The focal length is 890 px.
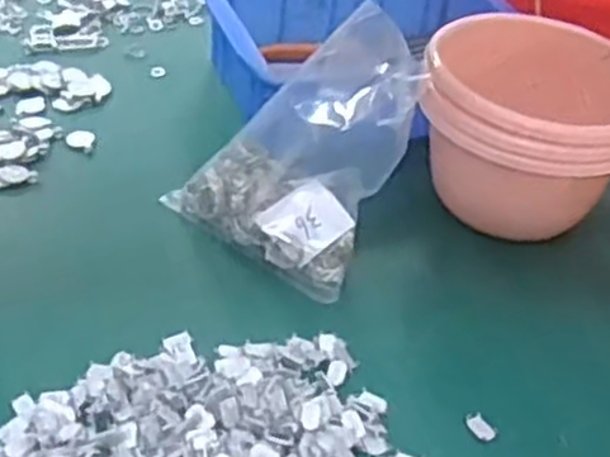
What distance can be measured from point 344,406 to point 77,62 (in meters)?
0.40

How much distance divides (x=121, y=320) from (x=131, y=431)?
88mm

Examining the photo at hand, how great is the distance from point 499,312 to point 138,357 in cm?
21.9

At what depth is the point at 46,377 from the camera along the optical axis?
0.47 metres

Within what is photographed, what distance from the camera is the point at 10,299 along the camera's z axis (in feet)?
1.71

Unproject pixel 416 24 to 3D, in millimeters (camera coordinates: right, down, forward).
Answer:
(103, -188, 815)

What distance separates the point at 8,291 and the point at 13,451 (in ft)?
0.40

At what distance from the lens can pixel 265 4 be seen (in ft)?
2.45

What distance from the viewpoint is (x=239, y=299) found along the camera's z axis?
0.54m

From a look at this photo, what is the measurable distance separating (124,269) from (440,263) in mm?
200

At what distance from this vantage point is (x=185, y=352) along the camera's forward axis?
494 millimetres

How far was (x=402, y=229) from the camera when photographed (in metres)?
0.60

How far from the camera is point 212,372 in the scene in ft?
1.56

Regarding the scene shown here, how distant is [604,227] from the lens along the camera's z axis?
0.62 m

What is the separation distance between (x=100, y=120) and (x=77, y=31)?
0.433 feet

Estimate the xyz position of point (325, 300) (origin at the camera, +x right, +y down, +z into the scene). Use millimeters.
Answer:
(12, 44, 543)

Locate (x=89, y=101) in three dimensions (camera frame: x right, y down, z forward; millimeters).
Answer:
(-166, -98, 683)

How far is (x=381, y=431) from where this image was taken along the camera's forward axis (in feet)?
1.52
